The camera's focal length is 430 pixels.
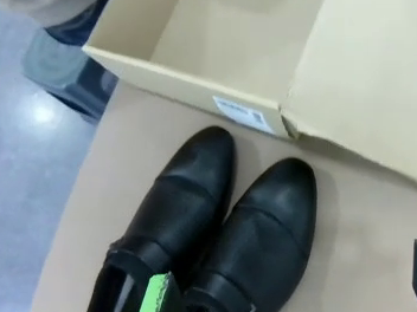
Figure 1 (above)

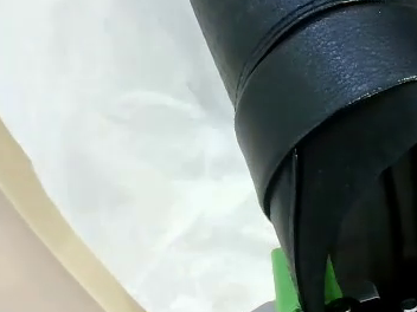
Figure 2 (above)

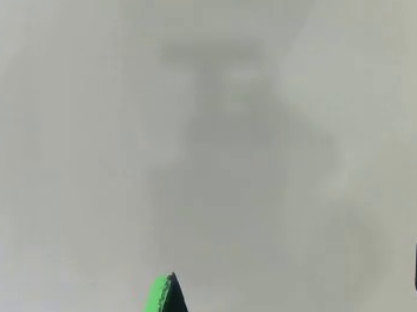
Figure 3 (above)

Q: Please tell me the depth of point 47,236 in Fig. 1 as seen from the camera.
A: 63 inches.
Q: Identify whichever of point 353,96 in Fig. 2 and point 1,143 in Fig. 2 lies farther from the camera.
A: Point 1,143 in Fig. 2.
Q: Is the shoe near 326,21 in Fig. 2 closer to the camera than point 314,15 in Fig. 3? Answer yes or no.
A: Yes.
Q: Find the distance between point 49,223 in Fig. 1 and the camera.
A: 64 inches.
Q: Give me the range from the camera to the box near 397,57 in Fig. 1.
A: 14 inches.
